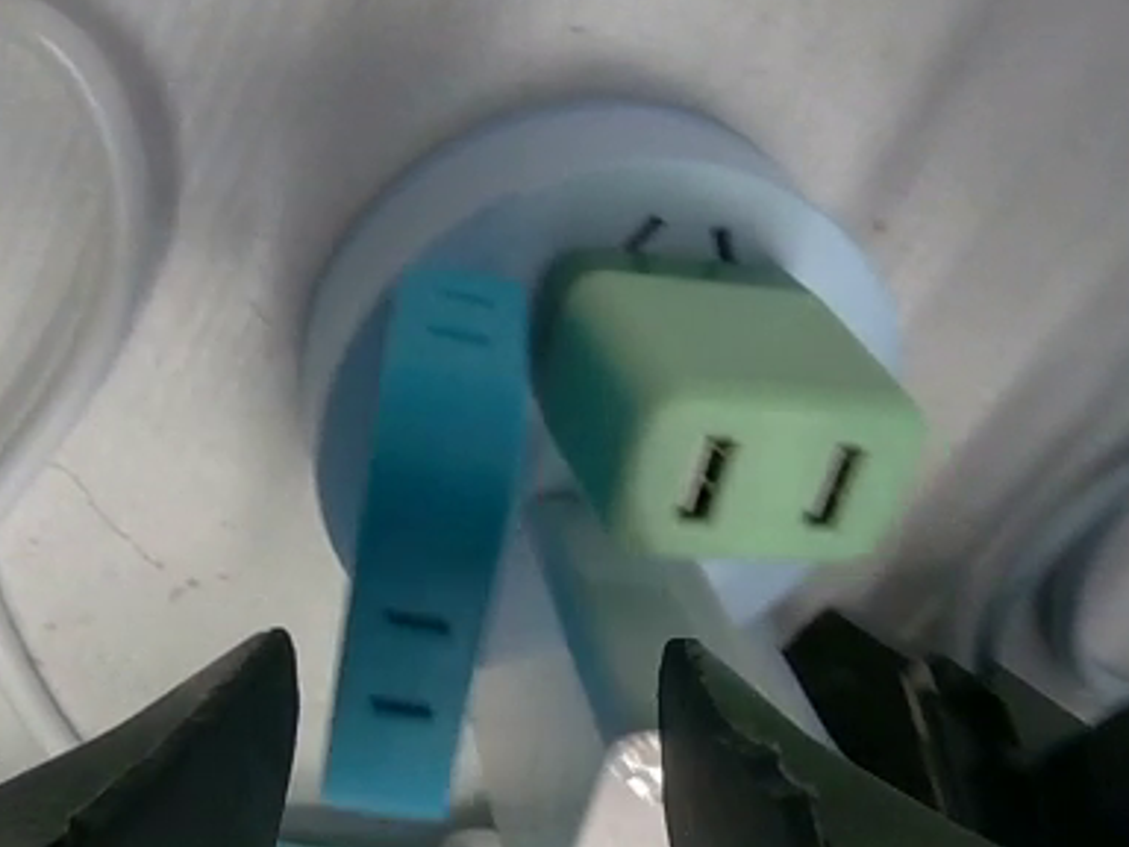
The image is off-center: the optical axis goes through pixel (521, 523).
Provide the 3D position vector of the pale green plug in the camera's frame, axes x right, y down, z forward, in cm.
2.5, -1.2, 13.8

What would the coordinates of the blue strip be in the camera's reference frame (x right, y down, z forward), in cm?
-0.8, -1.1, 13.4

